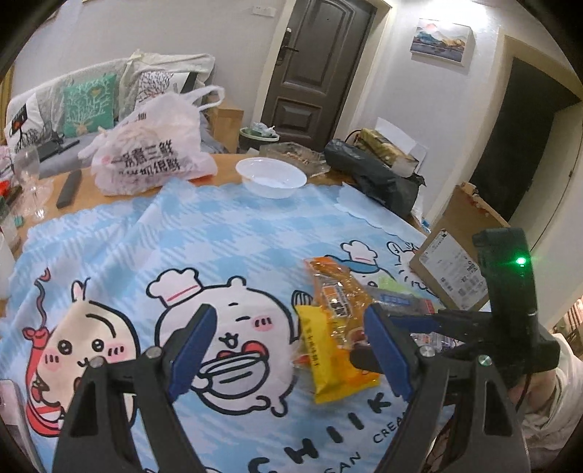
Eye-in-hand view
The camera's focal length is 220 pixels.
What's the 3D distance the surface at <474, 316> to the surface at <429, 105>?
1909 millimeters

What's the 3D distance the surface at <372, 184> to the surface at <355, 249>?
211 millimeters

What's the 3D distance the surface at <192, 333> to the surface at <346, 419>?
169 millimeters

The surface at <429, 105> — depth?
1283 millimeters

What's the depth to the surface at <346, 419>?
156 millimeters

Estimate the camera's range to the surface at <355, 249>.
359 millimeters

